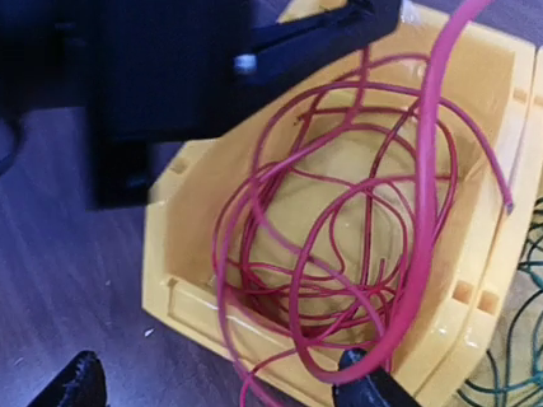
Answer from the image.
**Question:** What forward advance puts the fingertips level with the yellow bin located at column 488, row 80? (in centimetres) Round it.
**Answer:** 11 centimetres.

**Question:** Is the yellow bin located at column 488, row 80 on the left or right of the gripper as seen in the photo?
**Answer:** Right.

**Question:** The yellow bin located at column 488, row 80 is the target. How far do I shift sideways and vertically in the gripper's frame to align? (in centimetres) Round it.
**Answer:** Right 13 centimetres, then up 5 centimetres.

